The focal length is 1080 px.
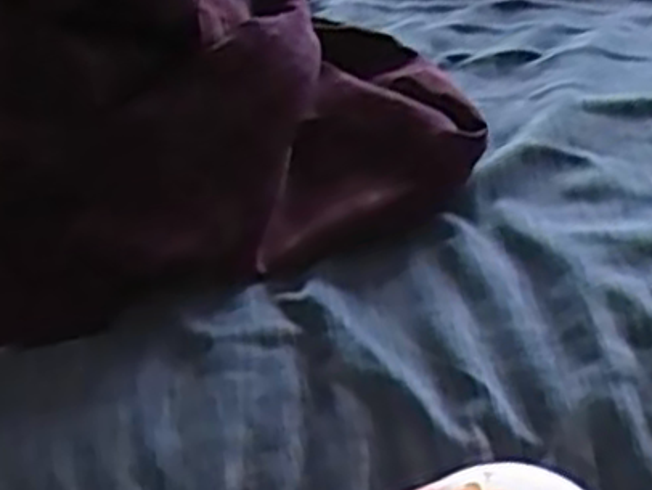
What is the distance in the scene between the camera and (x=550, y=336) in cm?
53.3

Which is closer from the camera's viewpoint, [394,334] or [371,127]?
[394,334]

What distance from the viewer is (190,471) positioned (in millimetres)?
477

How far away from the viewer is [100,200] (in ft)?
1.757

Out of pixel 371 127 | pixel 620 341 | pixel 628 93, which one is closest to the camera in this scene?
pixel 620 341

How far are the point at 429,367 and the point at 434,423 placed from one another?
1.26 inches

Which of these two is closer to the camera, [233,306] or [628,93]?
[233,306]

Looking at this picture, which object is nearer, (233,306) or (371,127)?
(233,306)

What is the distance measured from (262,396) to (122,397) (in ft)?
0.213

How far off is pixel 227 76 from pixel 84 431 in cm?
19.9

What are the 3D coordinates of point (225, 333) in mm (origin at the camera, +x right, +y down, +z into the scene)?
(-50, 43, 534)

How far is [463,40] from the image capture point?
0.780 m

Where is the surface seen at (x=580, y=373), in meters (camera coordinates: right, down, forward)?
(0.119, 0.059, 0.511)

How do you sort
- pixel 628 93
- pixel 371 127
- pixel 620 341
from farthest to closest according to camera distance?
1. pixel 628 93
2. pixel 371 127
3. pixel 620 341

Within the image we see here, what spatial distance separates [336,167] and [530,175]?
0.121 metres

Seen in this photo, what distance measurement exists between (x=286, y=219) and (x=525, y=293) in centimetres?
13.2

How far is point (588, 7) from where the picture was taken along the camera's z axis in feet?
2.673

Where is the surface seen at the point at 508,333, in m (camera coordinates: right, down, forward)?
(0.089, 0.043, 0.536)

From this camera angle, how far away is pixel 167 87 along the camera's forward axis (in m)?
0.558

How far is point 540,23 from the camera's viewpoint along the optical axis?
792mm

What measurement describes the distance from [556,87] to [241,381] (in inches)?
12.93

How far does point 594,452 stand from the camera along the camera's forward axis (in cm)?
47.9

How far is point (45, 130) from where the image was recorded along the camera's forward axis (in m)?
0.537
